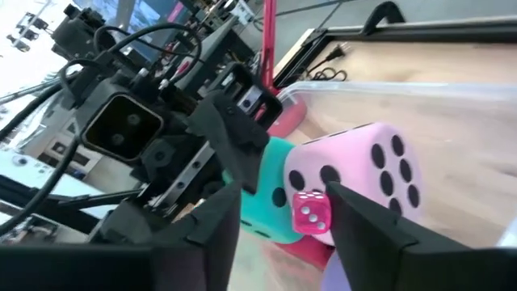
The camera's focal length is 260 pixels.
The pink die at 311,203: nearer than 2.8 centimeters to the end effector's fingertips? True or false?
True

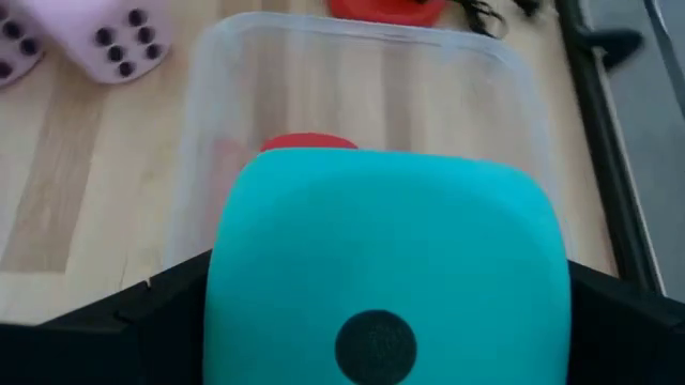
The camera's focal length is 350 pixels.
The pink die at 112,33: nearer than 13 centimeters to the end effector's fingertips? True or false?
False

